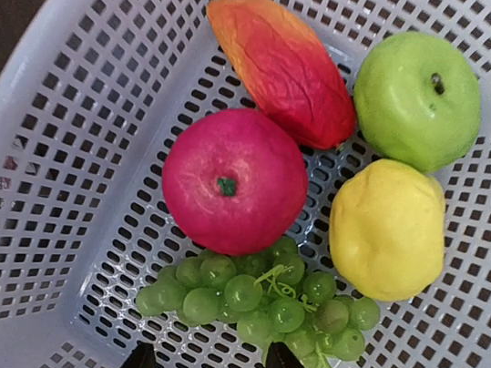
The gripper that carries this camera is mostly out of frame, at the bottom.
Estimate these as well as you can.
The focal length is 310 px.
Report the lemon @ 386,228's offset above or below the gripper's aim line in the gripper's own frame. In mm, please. up: 22
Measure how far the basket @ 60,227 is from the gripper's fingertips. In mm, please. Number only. 118
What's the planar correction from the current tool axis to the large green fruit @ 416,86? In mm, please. right: 99; up: 87
